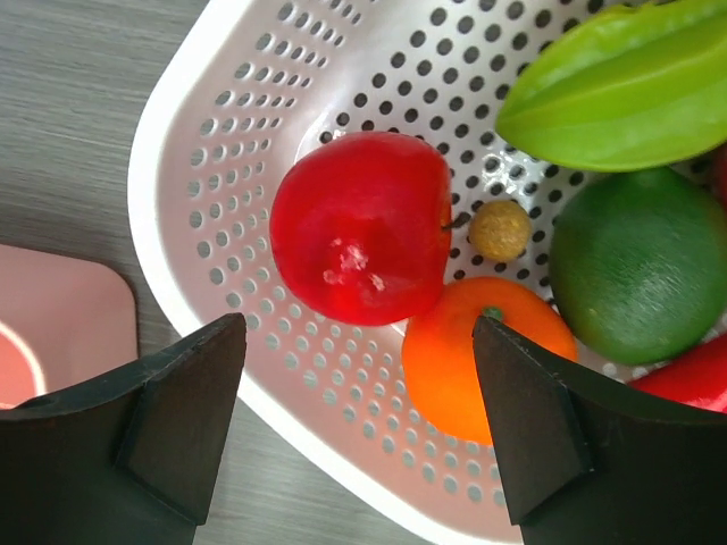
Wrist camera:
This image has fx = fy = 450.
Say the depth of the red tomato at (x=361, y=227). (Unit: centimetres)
roughly 14.9 cm
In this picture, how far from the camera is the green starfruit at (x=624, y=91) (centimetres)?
roughly 15.0 cm
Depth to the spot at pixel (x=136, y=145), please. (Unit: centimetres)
roughly 14.0 cm
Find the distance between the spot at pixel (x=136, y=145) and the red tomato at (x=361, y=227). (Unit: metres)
roughly 0.076 m
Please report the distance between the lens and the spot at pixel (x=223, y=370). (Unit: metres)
roughly 0.127 m
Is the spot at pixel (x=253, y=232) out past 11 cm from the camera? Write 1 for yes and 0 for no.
1
